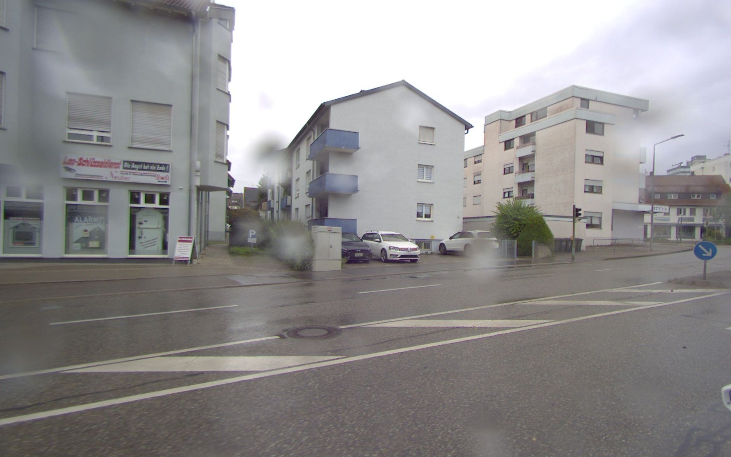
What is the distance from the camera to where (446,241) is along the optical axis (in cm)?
2609

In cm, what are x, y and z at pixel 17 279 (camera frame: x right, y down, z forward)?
(-892, 126, 991)

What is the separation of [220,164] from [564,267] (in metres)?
15.3

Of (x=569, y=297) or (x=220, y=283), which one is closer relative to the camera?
(x=569, y=297)

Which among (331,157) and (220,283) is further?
(331,157)

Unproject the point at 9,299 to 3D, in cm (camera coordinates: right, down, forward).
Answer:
(-732, 141, 795)

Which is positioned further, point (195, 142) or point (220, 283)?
point (195, 142)

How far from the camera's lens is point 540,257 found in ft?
79.0

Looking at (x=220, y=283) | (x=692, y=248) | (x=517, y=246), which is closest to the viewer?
(x=220, y=283)

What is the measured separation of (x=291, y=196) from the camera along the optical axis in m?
37.5

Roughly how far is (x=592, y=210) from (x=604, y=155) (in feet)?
18.0

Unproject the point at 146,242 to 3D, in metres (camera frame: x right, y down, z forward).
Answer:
(-8.49, 0.52, 15.06)

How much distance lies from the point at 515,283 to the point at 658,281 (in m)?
4.84

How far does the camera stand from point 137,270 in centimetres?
1206

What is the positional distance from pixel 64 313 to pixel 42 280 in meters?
4.91

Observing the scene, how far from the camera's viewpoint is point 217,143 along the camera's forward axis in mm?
17234

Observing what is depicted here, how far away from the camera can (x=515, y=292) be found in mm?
9373

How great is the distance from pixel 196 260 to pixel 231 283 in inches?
227

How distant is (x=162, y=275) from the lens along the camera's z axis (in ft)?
37.1

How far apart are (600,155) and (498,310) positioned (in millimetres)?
38589

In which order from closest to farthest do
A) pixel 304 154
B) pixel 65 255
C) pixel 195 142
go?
pixel 65 255, pixel 195 142, pixel 304 154

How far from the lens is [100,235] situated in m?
14.5

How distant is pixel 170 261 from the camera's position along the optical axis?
14.5 metres
